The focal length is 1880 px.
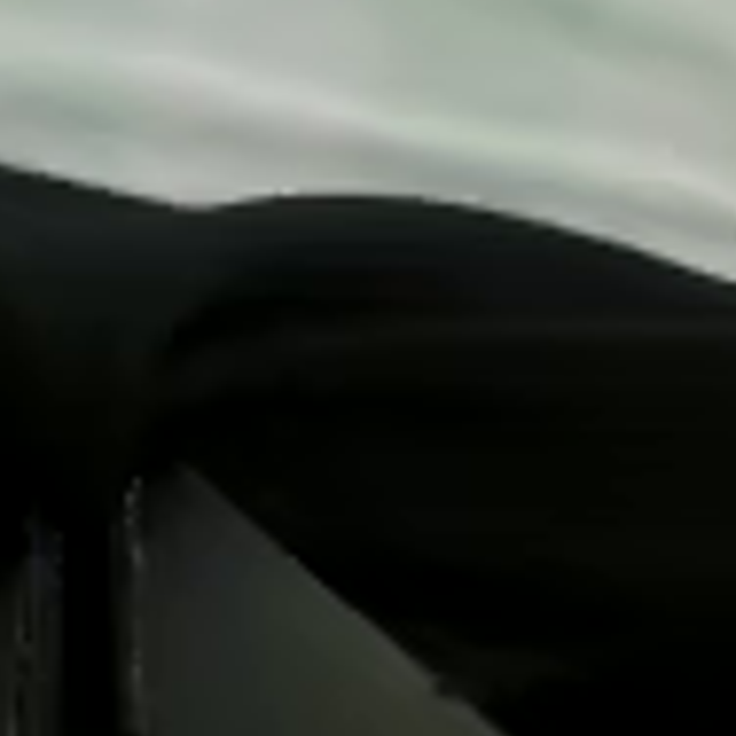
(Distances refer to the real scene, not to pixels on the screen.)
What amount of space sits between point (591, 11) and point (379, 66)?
0.039m

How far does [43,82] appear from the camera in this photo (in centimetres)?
26.4

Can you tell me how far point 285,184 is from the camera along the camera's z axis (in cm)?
28.7

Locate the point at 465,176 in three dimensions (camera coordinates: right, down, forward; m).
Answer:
(0.016, -0.031, 0.303)

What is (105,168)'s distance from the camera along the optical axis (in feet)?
0.891

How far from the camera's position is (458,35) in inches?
11.69

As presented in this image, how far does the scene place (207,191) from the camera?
11.04 inches

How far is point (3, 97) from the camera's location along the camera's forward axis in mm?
262

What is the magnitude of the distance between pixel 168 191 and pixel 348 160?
3.1cm

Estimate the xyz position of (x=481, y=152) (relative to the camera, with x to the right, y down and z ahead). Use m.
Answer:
(0.018, -0.035, 0.305)

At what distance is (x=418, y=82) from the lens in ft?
0.972

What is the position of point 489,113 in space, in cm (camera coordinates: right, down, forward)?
(1.9, -4.1, 30.4)

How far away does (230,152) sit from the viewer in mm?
282

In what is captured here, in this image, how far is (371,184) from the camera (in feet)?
0.965
